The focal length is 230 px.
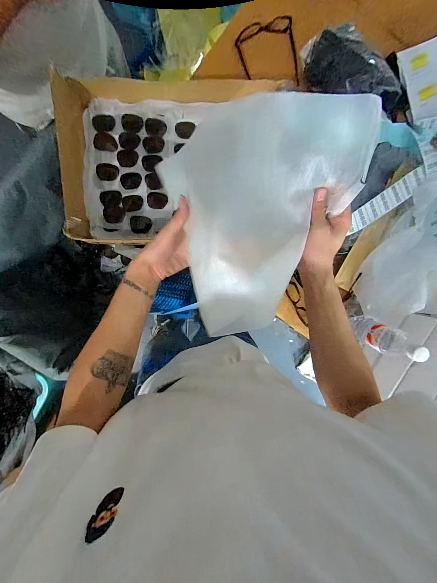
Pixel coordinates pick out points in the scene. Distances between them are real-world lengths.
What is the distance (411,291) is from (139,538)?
69.6 cm

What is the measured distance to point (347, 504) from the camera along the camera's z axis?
0.174 meters

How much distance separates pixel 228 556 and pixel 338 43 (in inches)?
31.83

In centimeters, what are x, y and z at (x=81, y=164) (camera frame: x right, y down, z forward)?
(-29.9, -27.8, 51.0)

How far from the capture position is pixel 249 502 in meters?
0.182

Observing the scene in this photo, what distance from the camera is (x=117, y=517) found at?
0.623 feet

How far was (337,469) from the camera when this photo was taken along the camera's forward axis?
0.201 meters

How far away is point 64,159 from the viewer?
0.468 meters

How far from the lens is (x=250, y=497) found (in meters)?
0.186

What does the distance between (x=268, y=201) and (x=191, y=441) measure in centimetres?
31.0

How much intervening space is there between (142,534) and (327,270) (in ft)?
1.139

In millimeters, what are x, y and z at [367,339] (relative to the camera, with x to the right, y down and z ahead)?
(344, 110, 538)

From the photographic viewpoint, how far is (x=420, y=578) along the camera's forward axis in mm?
139

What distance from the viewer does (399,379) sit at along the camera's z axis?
0.530 m

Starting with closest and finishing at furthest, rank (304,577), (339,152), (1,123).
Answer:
(304,577) → (339,152) → (1,123)

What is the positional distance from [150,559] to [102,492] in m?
0.085

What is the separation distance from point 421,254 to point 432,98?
389 mm

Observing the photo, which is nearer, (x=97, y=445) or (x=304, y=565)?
(x=304, y=565)

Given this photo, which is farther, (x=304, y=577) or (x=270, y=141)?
(x=270, y=141)

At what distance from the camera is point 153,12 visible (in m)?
0.820

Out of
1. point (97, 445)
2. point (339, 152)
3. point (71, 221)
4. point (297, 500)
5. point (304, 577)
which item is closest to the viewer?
point (304, 577)

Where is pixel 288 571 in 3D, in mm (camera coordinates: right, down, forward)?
(43, 169, 141)

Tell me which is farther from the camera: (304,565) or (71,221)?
(71,221)
